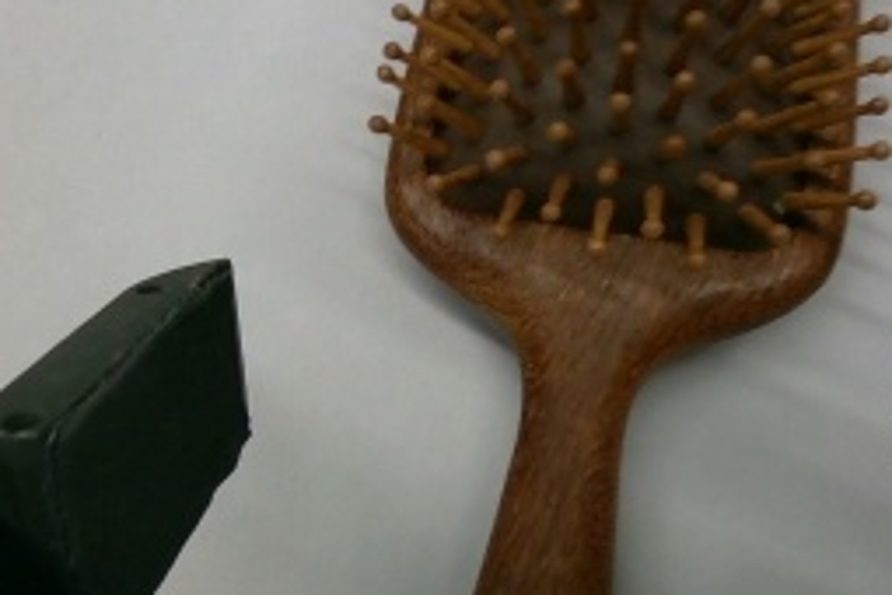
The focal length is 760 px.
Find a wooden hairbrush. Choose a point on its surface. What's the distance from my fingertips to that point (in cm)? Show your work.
Where the fingertips would meet: at (562, 288), depth ≈ 11.2 cm
Wooden hairbrush: at (624, 148), depth ≈ 13.1 cm
Forward = object depth − fingertip depth = 13.1 − 11.2 = 1.9 cm
Right of the fingertips ≈ 1.2 cm
Down from the fingertips ≈ -2.3 cm
Straight-line distance = √(forward² + right² + down²) = √(1.9² + 1.2² + (-2.3)²) = 3.2 cm
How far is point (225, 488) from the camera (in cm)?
13.9
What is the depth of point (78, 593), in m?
0.061
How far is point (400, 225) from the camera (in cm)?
13.9
